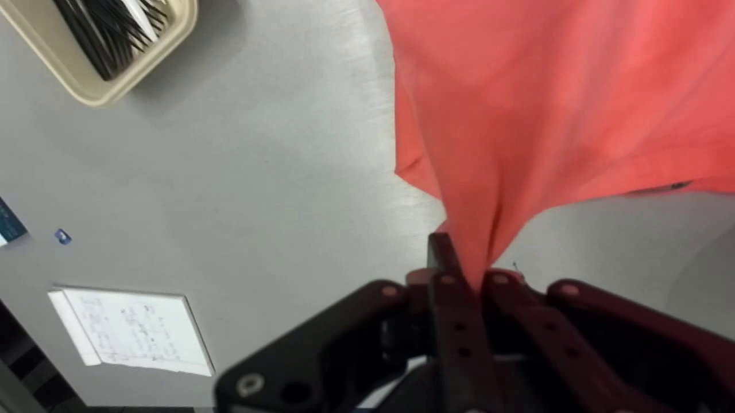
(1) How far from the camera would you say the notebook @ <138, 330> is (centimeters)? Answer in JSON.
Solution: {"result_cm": 55.2}
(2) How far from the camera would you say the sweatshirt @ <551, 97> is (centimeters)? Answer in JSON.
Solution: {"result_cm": 17.9}
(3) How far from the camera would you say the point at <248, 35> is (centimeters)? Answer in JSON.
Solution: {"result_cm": 33.2}
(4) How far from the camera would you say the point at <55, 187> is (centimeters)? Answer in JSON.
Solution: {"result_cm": 46.9}
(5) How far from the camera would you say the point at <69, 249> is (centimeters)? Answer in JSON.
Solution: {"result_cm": 51.4}
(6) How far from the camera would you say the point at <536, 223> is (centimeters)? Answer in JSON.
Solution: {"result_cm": 35.1}
